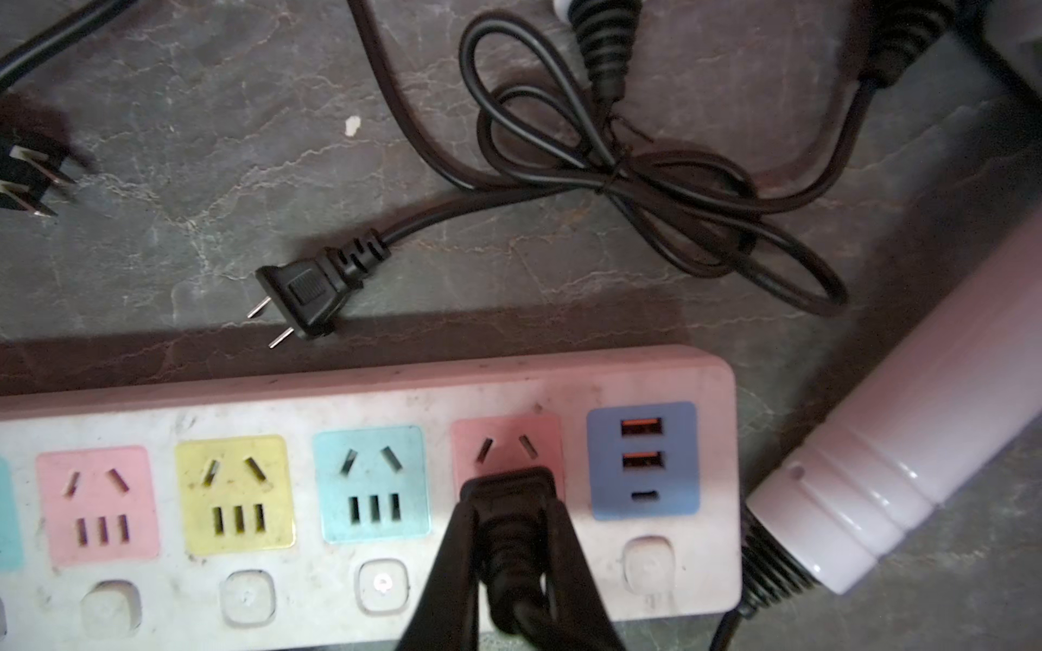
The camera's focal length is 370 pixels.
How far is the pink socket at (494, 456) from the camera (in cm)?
11.4
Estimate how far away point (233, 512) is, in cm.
11.3
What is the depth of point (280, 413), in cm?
11.1
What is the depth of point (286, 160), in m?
0.136
